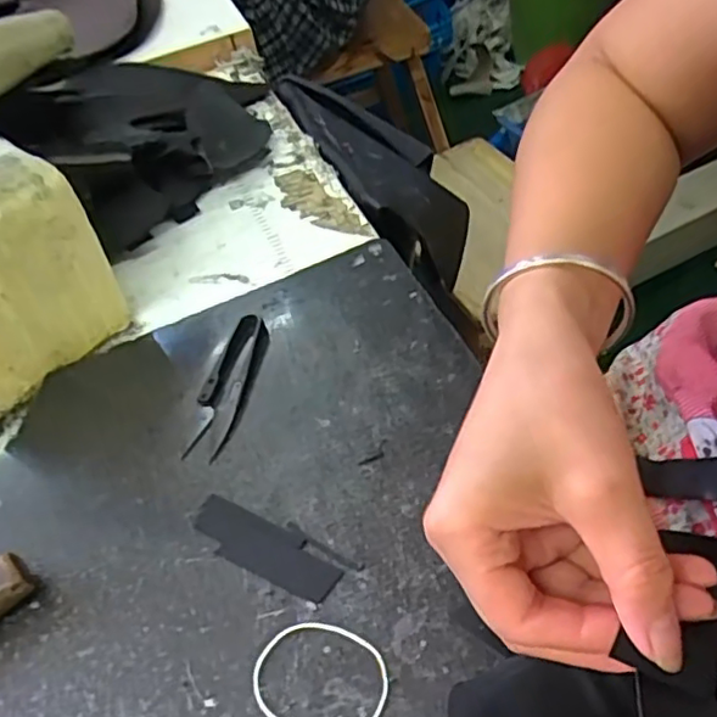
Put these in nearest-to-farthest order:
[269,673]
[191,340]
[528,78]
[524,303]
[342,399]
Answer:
1. [524,303]
2. [269,673]
3. [342,399]
4. [191,340]
5. [528,78]

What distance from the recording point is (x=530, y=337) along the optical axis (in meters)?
0.237

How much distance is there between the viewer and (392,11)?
3.702 ft

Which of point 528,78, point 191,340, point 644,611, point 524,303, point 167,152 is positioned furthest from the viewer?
point 528,78

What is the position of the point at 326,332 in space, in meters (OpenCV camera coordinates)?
(-0.018, -0.014, 0.437)

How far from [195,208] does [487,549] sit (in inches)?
16.47

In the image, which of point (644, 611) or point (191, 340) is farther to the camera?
point (191, 340)

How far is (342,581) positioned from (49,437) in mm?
202

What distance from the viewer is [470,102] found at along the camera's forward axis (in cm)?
191.2

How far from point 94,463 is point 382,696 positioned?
210mm

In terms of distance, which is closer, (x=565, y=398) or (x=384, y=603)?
(x=565, y=398)

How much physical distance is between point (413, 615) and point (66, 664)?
16.4 cm

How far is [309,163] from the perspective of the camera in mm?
575

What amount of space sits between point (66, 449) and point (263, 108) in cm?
34.9

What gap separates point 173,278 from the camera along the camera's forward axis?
516 mm

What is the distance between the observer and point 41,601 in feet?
1.158

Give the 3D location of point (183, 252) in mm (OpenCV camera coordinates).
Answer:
(-126, -75, 530)

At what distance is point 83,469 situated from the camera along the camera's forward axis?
1.318 feet

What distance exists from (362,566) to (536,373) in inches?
6.25

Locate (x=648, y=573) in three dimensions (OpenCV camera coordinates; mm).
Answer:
(87, 65, 199)

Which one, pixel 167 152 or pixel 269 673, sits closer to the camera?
pixel 269 673

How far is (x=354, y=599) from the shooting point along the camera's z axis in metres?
0.327

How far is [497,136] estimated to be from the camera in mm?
1453
